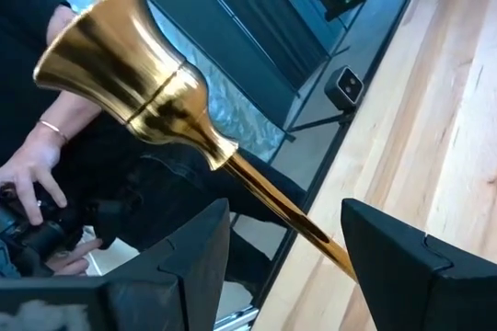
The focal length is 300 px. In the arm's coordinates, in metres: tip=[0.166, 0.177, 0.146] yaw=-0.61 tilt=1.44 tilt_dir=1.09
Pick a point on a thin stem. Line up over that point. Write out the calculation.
Thin stem: at (275, 198)
Where the gripper would land: below the image
Offset right in the image ≈ 0.004 m
Offset up in the image ≈ -0.008 m (measured in the arm's xy plane; from this camera angle, the point appears above the landing spot)
Image right, in the arm's axes = (cos(yaw), sin(yaw)) = (cos(-0.61), sin(-0.61)) = (0.820, -0.573)
Image up, in the arm's axes = (-sin(yaw), cos(yaw)) = (0.573, 0.820)
Move = offset right * image right + offset up * image up = 0.004 * (0.820, -0.573) + (-0.008) * (0.573, 0.820) = (-0.001, -0.009) m
Target = tip + move = (0.166, 0.177) + (-0.001, -0.009) = (0.165, 0.168) m
Distance to move = sqrt((-0.001)^2 + (-0.009)^2) = 0.009 m
Already lined up (within 0.02 m)? 0.009 < 0.02, so yes
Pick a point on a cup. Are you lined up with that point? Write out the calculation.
Cup: at (122, 74)
Where the gripper would land: below the image
Offset right in the image ≈ 0.011 m
Offset up in the image ≈ -0.023 m (measured in the arm's xy plane; from this camera angle, the point appears above the landing spot)
Image right, in the arm's axes = (cos(yaw), sin(yaw)) = (cos(-0.61), sin(-0.61)) = (0.820, -0.573)
Image up, in the arm's axes = (-sin(yaw), cos(yaw)) = (0.573, 0.820)
Move = offset right * image right + offset up * image up = 0.011 * (0.820, -0.573) + (-0.023) * (0.573, 0.820) = (-0.004, -0.025) m
Target = tip + move = (0.166, 0.177) + (-0.004, -0.025) = (0.162, 0.152) m
Distance to move = sqrt((-0.004)^2 + (-0.025)^2) = 0.025 m
Lined up (within 0.02 m)? 0.025 >= 0.02, so no
